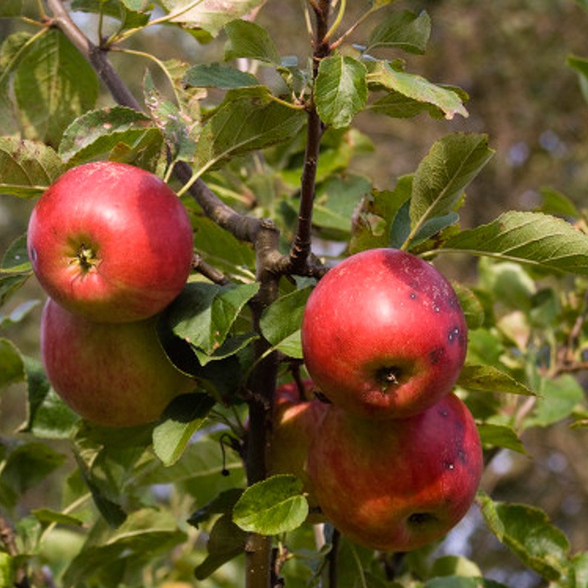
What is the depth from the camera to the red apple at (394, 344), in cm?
124.1
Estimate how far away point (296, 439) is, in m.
1.328
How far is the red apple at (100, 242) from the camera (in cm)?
126.5
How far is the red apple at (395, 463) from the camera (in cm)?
128.3
